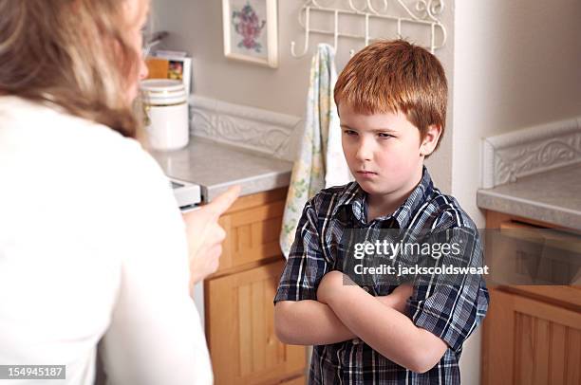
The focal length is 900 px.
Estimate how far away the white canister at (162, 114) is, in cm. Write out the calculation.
Edges: (164, 79), (169, 150)
True span ≈ 21.5 cm
Apparent span = √((169 − 164)² + (150 − 79)²) = 71 px
Depth = focal length × true span ÷ apparent span = 900 × 21.5 ÷ 71 = 272.5 cm
